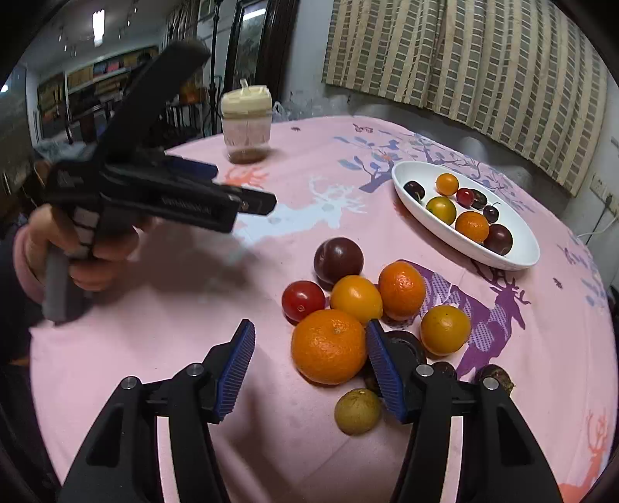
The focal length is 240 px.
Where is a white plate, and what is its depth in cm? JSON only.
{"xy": [416, 170], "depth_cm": 35.3}
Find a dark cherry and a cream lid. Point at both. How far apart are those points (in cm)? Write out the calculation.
Dark cherry: at (338, 257), depth ≈ 17.4 cm
Cream lid: at (250, 98), depth ≈ 27.9 cm
Difference across the image ≈ 25.9 cm
Depth difference = 27.9 − 17.4 = 10.5 cm
Total distance = √(difference across the image² + depth difference²) = √(25.9² + 10.5²) = 27.9 cm
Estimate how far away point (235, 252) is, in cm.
20.8
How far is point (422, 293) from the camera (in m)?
0.154
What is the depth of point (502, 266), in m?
0.197
